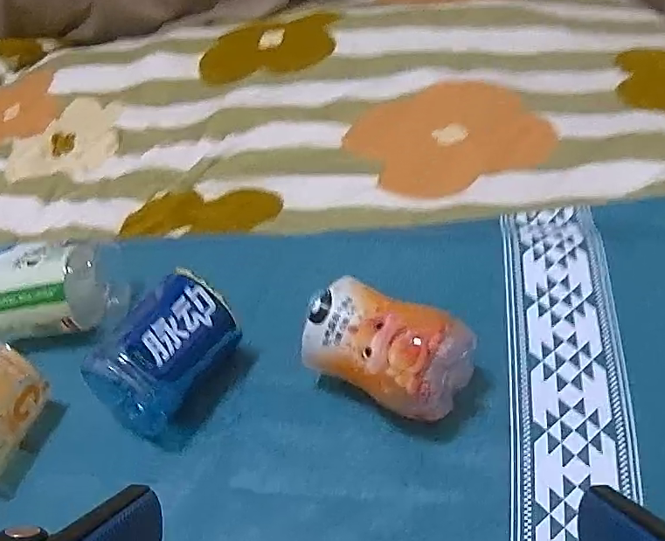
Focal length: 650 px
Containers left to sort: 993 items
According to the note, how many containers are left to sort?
993 items
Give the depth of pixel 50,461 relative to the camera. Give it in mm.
381 mm
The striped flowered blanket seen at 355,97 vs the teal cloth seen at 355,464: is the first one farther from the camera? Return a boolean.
true
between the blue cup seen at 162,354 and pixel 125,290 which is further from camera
pixel 125,290
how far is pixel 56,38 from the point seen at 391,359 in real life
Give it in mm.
1677 mm
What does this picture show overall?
Several small plastic bottle-like containers with colourful labels lie on a teal cloth with a patterned white band, in front of a striped floral fabric, with gripper tips at the bottom edge.
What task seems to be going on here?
A gripper seems to be getting ready to pick up or sort the small containers on the cloth.
